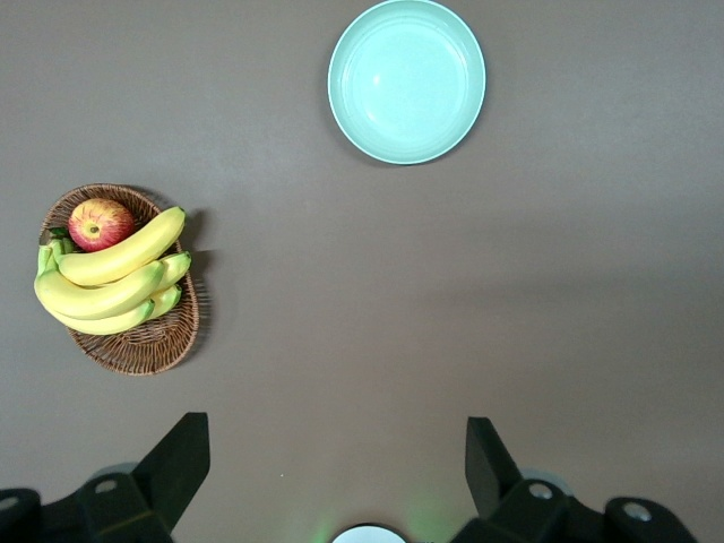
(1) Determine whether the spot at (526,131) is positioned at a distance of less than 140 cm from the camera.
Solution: yes
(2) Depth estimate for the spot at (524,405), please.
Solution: ~66.1 cm
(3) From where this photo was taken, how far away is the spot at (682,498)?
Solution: ~68.2 cm
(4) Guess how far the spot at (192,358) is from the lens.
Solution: ~66.9 cm
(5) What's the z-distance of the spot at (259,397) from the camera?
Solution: ~67.8 cm
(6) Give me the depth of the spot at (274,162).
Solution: ~60.3 cm
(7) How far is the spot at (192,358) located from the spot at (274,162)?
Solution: ~32.1 cm
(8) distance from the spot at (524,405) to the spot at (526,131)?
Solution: ~39.7 cm
